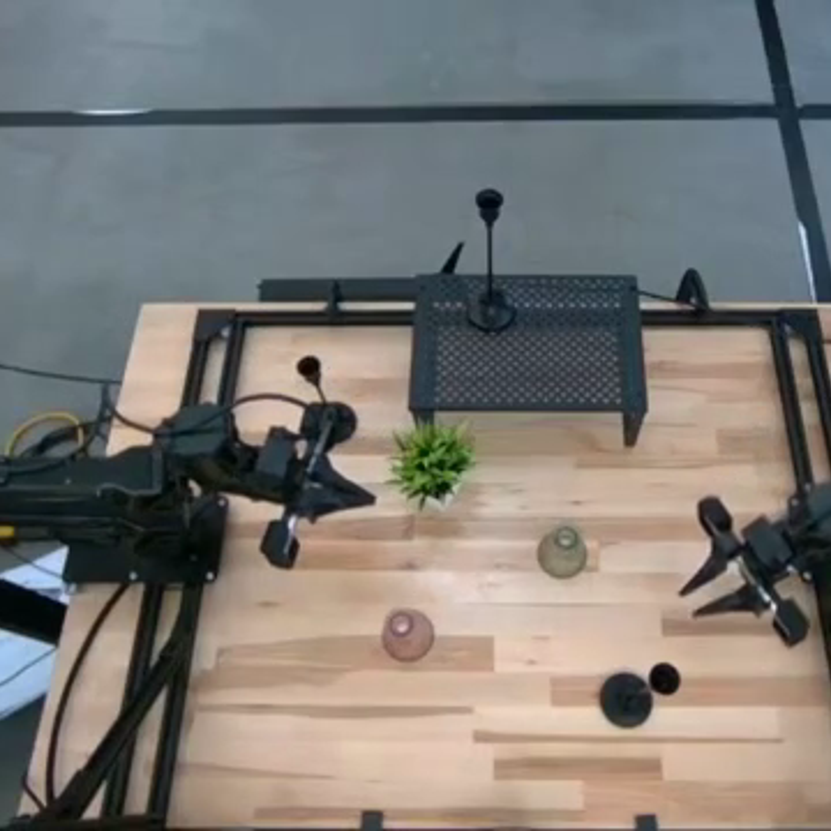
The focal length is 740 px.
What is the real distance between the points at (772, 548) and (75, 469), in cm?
76.8
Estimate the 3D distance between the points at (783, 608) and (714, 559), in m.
0.09
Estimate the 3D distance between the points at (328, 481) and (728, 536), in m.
0.47
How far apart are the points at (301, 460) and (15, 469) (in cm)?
30.2
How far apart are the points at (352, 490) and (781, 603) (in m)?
0.49
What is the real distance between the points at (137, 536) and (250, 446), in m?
0.28
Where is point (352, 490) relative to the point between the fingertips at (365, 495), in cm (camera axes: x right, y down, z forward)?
-1.5, -0.5, -0.4
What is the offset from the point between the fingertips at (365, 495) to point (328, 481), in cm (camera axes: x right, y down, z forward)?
-4.1, -1.5, 0.0
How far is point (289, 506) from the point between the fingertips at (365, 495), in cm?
8.2
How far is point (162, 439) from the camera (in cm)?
76.3
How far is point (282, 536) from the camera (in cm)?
80.3
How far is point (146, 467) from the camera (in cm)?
83.0
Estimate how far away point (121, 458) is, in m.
0.83
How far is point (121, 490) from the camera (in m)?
0.81
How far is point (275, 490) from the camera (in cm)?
80.6
